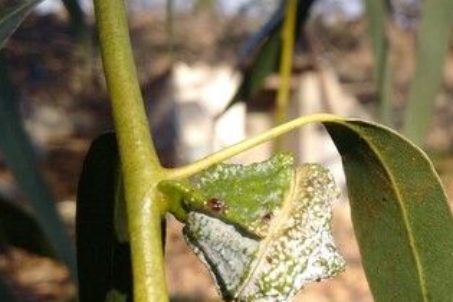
distance from camera to point [266, 252]? Measure in cm. Format: JSON Answer: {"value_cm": 21.6}
distance from camera to the green stem at pixel [246, 145]? Measure in cm. Format: JSON Answer: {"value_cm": 22.3}
distance from camera to point [312, 243]? Measure in cm. Format: JSON Answer: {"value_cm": 21.9}
distance from camera to point [243, 238]? Measure in cm. Format: JSON Answer: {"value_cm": 21.6}
distance from camera to point [199, 229]? Measure in cm. Format: JSON Answer: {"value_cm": 21.4}
Q: distance between the green stem at pixel [246, 145] and point [312, 243]? Measure in cm. Format: JSON Answer: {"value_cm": 1.8}
